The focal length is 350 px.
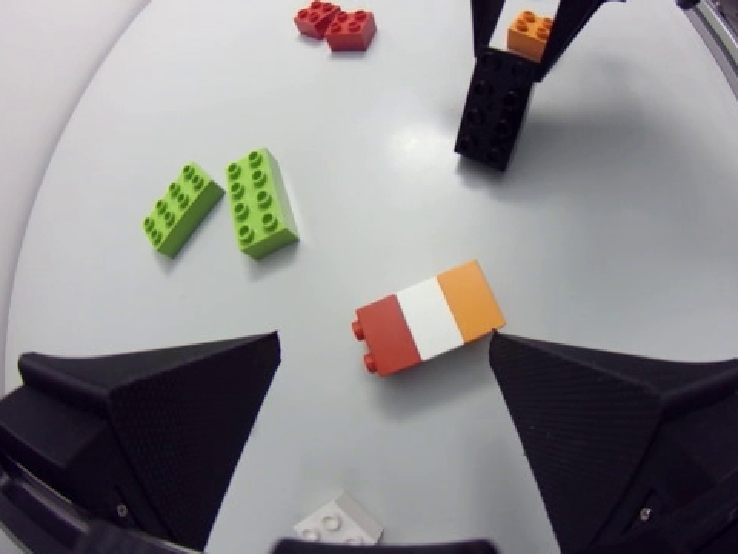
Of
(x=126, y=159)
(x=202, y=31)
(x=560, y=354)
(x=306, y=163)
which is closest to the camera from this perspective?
(x=560, y=354)

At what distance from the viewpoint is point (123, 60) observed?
1.187 ft

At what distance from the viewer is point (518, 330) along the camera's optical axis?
16.2 cm

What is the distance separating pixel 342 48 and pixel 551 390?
270mm

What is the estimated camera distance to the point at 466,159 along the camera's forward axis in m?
0.189

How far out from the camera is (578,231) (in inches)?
6.47

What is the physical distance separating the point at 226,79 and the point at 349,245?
213 mm

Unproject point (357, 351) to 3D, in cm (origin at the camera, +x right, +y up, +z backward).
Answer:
(-0.6, -3.9, -17.8)

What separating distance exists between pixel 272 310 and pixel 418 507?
0.444 ft

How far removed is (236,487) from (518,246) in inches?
8.48

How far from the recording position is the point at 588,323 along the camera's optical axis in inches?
6.01

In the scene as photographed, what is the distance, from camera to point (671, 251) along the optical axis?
146 millimetres

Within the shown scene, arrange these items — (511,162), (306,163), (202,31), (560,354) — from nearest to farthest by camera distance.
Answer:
(560,354) < (511,162) < (306,163) < (202,31)

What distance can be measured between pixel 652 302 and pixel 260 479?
242 mm

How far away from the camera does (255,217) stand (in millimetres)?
191

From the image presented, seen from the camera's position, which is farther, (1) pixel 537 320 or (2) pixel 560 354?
(1) pixel 537 320

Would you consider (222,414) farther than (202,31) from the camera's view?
No

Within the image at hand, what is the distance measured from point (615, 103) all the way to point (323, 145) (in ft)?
0.678

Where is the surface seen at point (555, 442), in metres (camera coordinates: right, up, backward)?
(0.044, -0.040, -0.068)

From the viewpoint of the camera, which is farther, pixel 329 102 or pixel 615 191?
pixel 329 102

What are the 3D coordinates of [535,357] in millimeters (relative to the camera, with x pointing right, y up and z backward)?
(42, -21, -79)

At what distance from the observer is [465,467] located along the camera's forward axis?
152 mm

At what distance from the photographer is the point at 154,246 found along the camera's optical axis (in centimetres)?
20.8
